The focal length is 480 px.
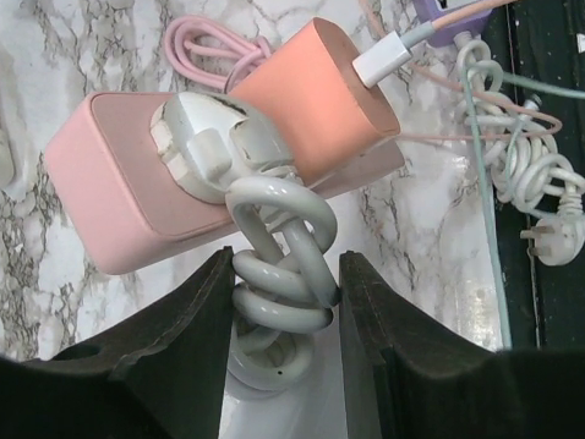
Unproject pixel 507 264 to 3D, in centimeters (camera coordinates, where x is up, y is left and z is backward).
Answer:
(-3.5, -16.6, -36.4)

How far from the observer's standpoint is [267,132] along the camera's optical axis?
0.126 metres

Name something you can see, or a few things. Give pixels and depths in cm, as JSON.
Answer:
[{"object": "salmon charger block", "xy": [322, 102], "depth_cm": 13.8}, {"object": "white plug", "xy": [206, 138], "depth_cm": 12.1}]

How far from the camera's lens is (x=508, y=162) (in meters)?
0.339

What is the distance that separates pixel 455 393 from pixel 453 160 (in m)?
0.358

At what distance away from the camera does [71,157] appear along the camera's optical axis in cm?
12.1

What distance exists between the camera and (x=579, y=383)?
3.2cm

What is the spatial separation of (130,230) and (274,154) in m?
0.040

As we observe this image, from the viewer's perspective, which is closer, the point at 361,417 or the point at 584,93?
the point at 361,417

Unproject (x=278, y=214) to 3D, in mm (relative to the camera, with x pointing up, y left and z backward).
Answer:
(1, 4, -124)

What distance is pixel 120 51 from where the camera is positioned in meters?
0.429

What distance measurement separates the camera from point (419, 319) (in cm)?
9.1

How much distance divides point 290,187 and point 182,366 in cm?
4.9

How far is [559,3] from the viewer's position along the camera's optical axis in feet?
1.248

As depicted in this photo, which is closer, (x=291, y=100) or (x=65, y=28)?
(x=291, y=100)

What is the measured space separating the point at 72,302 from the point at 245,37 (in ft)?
0.882

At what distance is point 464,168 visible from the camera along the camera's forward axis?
14.78 inches

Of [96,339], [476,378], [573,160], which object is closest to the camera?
[476,378]
